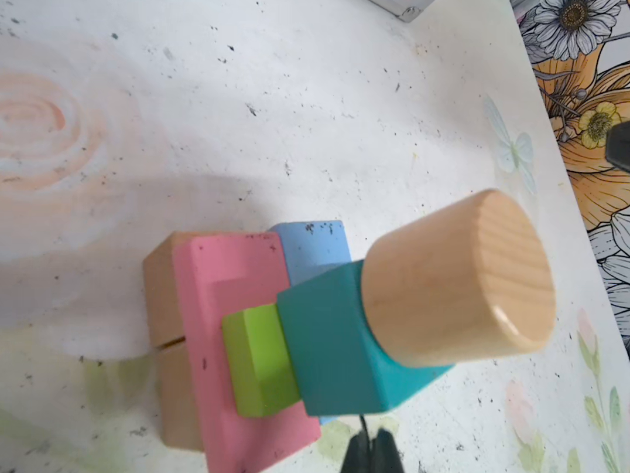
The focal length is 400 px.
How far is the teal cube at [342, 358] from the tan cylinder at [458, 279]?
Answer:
About 35 mm
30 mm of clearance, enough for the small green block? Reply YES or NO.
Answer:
YES
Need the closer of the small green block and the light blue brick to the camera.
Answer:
The small green block
